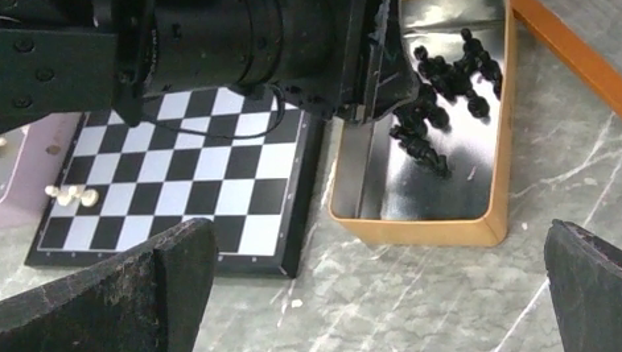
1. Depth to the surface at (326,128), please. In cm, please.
49.6 cm, roughly.
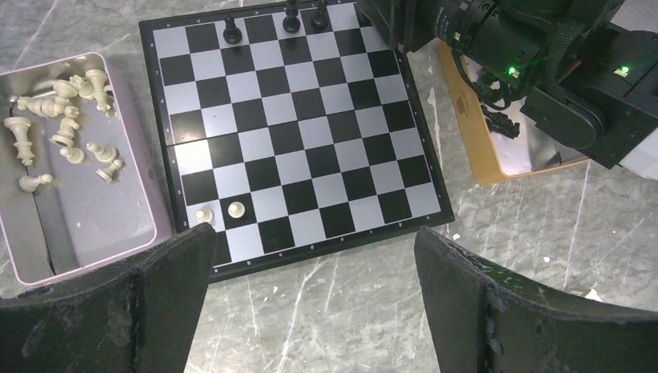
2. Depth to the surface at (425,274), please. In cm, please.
13.2 cm, roughly.
